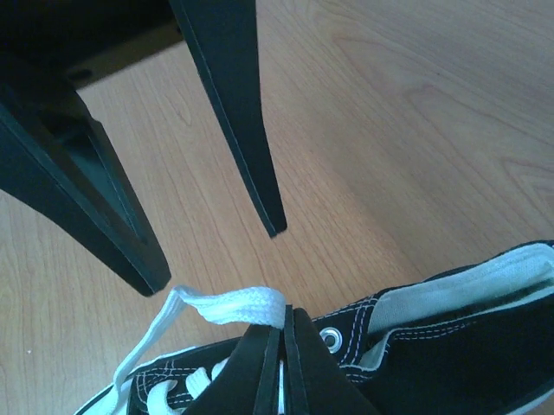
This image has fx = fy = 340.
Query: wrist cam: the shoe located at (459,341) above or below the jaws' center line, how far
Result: 4.1 centimetres down
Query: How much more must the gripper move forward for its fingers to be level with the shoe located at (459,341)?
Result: 3.3 centimetres
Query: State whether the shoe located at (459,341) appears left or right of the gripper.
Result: Right
